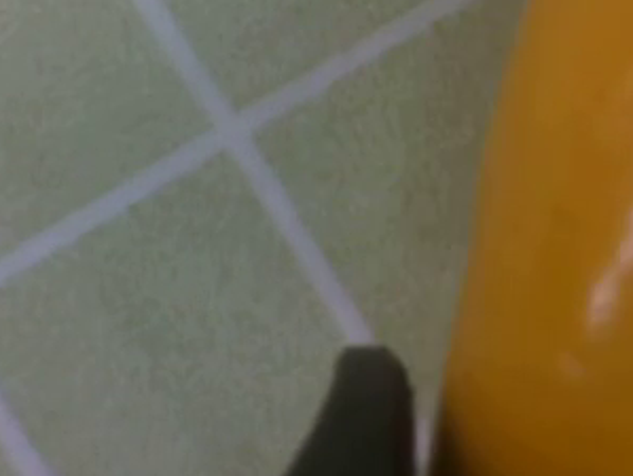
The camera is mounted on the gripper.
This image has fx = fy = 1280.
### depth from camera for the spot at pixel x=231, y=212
The estimated depth of the spot at pixel x=231, y=212 from the camera is 15.6 centimeters.

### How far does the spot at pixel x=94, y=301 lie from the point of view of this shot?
The z-distance from the camera to the spot at pixel x=94, y=301 is 15.7 centimeters.

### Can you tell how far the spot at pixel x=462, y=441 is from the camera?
The depth of the spot at pixel x=462, y=441 is 10.2 centimeters.

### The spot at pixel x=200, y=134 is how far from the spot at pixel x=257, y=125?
Going straight from the spot at pixel x=257, y=125 to the spot at pixel x=200, y=134 covers 0.7 centimeters.

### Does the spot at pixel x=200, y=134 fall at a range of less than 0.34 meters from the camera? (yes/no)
Yes.

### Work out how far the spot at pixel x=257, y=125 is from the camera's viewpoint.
The camera is separated from the spot at pixel x=257, y=125 by 15.5 centimeters.

